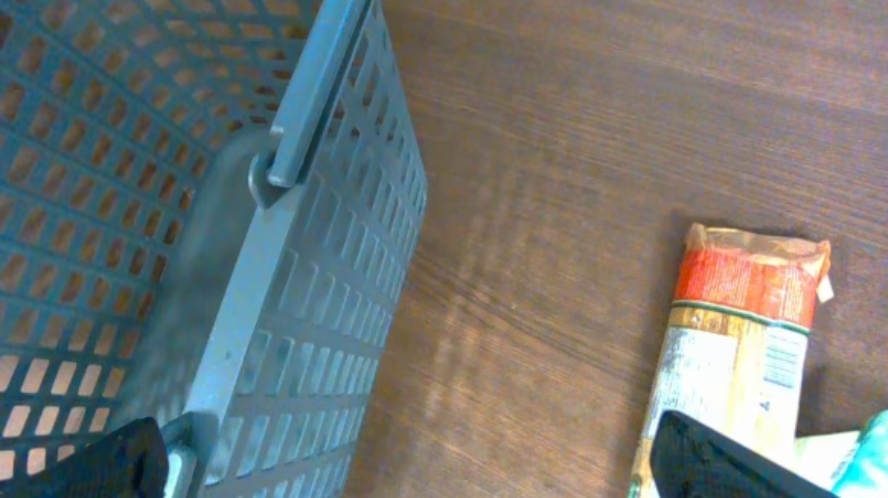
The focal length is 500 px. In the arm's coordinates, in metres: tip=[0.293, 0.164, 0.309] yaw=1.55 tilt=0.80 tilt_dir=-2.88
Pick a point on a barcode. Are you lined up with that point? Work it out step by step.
Barcode: at (785, 341)
Where the gripper would land, going straight down: (522, 430)
Gap right in the image ≈ 0.179 m
Gap up in the image ≈ 0.059 m
Image right, in the arm's axes = (cos(yaw), sin(yaw)) = (cos(1.55), sin(1.55)) = (0.021, 1.000)
Image up, in the arm's axes = (-sin(yaw), cos(yaw)) = (-1.000, 0.021)
Move = gap right * image right + gap up * image up = 0.179 * (0.021, 1.000) + 0.059 * (-1.000, 0.021) = (-0.055, 0.180) m
New position = tip + move = (0.293, 0.164) + (-0.055, 0.180) = (0.238, 0.344) m
Length of the move = sqrt((-0.055)^2 + 0.180^2) = 0.188 m
Lined up (within 0.02 m)? 0.188 >= 0.02, so no
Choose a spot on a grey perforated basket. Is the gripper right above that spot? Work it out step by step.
Grey perforated basket: at (175, 174)
Where the gripper would land, going straight down: (522, 430)
Gap right in the image ≈ -0.293 m
Gap up in the image ≈ 0.219 m
Image right, in the arm's axes = (cos(yaw), sin(yaw)) = (cos(1.55), sin(1.55)) = (0.021, 1.000)
Image up, in the arm's axes = (-sin(yaw), cos(yaw)) = (-1.000, 0.021)
Move = gap right * image right + gap up * image up = -0.293 * (0.021, 1.000) + 0.219 * (-1.000, 0.021) = (-0.225, -0.288) m
New position = tip + move = (0.293, 0.164) + (-0.225, -0.288) = (0.068, -0.124) m
Length of the move = sqrt((-0.225)^2 + (-0.288)^2) = 0.365 m
Lined up (within 0.02 m)? 0.365 >= 0.02, so no
